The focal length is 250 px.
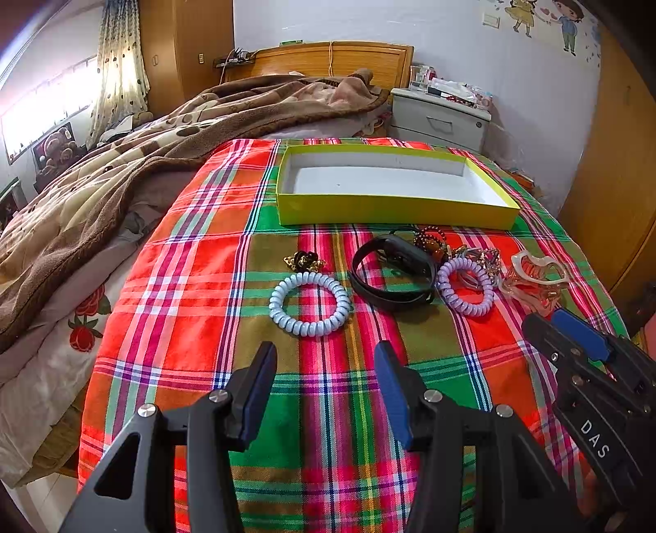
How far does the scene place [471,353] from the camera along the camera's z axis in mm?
147

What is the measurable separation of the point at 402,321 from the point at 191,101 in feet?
4.794

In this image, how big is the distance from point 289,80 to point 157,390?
60.11 inches

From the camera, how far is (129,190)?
1.103 feet

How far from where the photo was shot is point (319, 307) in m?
0.178

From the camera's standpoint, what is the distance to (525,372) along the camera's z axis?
0.426 ft

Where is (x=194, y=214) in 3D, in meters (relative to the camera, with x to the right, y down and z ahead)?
(-0.150, -0.077, 0.256)

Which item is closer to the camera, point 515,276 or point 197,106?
point 515,276

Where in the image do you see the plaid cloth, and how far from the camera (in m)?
(328,430), 0.119 m

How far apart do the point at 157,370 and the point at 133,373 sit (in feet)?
0.071

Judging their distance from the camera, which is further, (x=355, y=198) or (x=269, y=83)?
(x=269, y=83)

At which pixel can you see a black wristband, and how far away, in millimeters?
(391, 272), 199 millimeters

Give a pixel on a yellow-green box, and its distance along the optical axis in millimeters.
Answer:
(393, 211), 233 millimeters

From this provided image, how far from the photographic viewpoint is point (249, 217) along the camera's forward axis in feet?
0.814

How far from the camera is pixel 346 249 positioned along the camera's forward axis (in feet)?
0.711

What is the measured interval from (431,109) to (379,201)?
33.71 inches

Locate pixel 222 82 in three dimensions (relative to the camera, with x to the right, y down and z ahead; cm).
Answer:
(-81.0, -158.3, 141.0)

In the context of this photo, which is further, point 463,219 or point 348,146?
point 348,146

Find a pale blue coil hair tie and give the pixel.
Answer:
(310, 303)

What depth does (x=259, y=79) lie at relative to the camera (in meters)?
1.062

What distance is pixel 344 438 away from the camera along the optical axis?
0.380 feet
